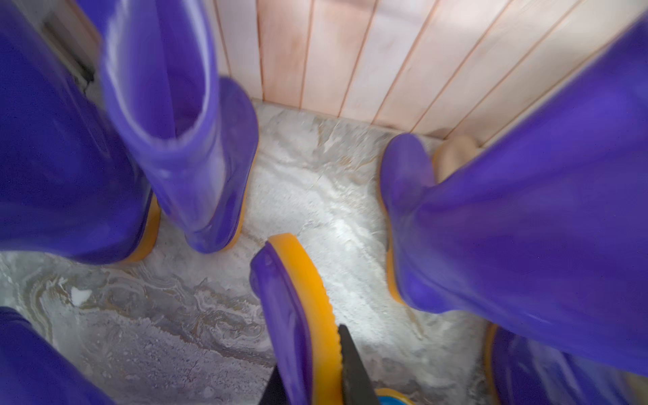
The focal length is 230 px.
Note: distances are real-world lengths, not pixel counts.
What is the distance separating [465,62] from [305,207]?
282 mm

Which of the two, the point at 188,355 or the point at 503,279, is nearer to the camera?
the point at 503,279

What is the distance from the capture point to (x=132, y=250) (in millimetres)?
251

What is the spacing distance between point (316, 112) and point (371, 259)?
248mm

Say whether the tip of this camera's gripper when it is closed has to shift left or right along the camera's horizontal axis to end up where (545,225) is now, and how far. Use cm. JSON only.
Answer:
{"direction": "right", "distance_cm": 13.3}

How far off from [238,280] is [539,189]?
29.4 cm

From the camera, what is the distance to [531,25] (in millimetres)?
259

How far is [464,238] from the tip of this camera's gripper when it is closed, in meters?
0.14

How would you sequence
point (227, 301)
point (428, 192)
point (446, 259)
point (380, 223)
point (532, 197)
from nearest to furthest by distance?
point (532, 197) → point (446, 259) → point (428, 192) → point (227, 301) → point (380, 223)

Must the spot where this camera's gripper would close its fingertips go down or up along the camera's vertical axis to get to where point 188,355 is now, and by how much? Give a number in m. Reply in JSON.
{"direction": "down", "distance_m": 0.106}

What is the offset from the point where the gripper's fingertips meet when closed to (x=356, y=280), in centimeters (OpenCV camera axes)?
(5.3, 4.4, 21.5)

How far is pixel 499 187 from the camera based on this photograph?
0.16 m

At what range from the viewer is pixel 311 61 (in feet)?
1.05

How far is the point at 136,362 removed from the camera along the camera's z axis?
0.808 feet

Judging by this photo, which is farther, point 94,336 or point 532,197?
point 94,336

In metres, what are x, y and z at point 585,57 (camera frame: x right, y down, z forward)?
(0.332, -0.175, 0.282)

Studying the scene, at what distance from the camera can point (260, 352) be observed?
10.52 inches

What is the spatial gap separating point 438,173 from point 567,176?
0.761 feet

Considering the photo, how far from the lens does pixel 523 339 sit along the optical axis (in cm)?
27.1

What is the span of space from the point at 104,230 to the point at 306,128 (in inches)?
10.93

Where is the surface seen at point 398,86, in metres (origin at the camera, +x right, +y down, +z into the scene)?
(0.121, -0.170, 0.343)

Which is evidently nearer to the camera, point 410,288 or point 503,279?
point 503,279

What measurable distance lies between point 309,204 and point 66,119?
245 mm

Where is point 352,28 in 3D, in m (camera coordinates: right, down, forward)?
(0.042, -0.204, 0.276)

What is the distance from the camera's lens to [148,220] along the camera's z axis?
0.27 metres

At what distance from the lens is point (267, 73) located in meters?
0.34

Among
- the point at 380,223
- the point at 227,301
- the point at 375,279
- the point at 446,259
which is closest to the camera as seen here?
the point at 446,259
